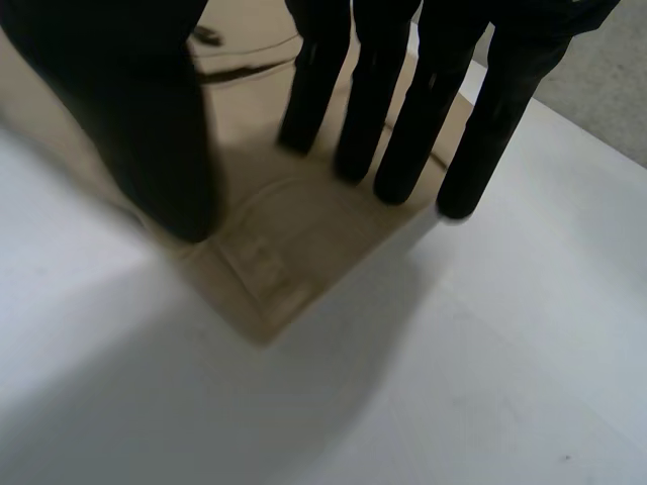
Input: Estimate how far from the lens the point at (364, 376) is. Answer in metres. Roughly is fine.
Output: 0.14
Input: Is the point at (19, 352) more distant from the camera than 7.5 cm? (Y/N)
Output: Y
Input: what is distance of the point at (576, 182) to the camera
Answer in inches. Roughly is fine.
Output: 15
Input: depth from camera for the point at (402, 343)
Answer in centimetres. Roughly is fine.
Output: 15
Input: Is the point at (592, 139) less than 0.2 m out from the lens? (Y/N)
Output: N
